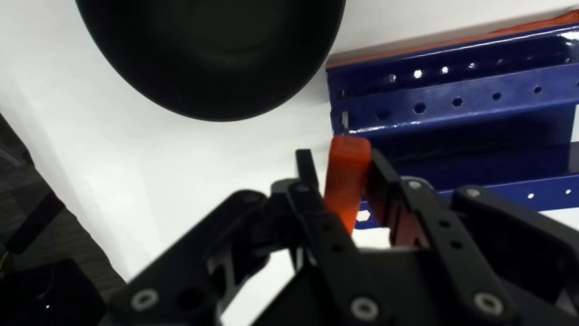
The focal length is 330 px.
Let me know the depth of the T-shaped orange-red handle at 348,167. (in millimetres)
Looking through the camera, the T-shaped orange-red handle at 348,167 is about 149 millimetres away.
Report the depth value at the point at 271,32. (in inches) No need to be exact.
In this image, the depth of the point at 271,32 is roughly 11 inches.
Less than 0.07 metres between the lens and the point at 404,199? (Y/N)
N.
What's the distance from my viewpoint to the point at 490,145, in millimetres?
In camera coordinates, the point at 490,145 has a depth of 292 millimetres.
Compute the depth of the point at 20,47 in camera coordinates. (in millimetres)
The z-distance from the camera to the point at 20,47 is 325 millimetres.
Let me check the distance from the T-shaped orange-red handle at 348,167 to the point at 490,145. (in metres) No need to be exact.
The direct distance between the T-shaped orange-red handle at 348,167 and the point at 490,145 works out to 0.21 metres.
